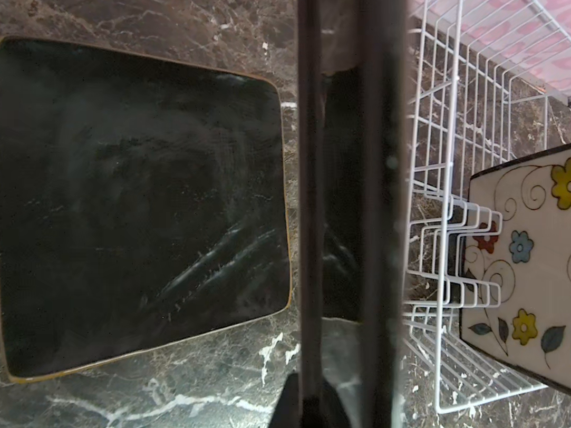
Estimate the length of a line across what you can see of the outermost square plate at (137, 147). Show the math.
True size ≈ 20.7 cm
Edge pixels: (129, 54), (147, 349)
Size in pixels = √((147 - 129)² + (349 - 54)²) = 296 px
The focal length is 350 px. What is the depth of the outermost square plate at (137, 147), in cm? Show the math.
Distance from the camera = focal length · true size / size in pixels = 350 · 20.7 / 296 = 24.5 cm
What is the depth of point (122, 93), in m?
0.267
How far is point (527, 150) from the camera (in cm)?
67.2
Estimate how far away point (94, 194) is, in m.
0.251
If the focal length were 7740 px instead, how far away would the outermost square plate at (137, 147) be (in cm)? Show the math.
Distance from the camera = focal length · true size / size in pixels = 7740 · 20.7 / 296 = 541.3 cm
